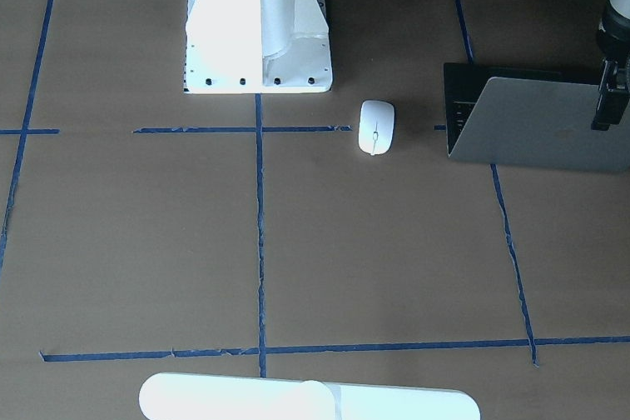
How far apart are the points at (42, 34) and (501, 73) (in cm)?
85.6
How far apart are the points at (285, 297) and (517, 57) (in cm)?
66.1
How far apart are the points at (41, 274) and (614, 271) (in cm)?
89.4
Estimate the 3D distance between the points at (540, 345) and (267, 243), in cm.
44.2
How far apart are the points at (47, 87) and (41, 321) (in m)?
0.442
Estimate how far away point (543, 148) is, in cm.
92.1
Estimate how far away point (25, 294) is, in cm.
85.4
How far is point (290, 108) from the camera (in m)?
1.018
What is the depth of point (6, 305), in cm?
84.7
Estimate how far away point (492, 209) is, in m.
0.955
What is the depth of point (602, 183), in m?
0.981
